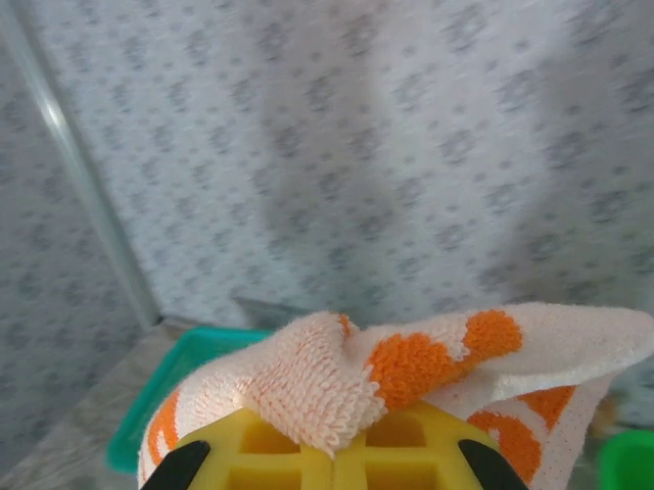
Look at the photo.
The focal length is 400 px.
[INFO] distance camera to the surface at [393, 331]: 78 millimetres
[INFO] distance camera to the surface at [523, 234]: 514 millimetres
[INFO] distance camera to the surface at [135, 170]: 720 millimetres
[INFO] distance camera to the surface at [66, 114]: 689 millimetres
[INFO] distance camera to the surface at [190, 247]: 779 millimetres
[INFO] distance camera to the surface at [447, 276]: 592 millimetres
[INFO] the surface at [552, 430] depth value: 126 millimetres
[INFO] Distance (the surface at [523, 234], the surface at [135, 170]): 648 millimetres
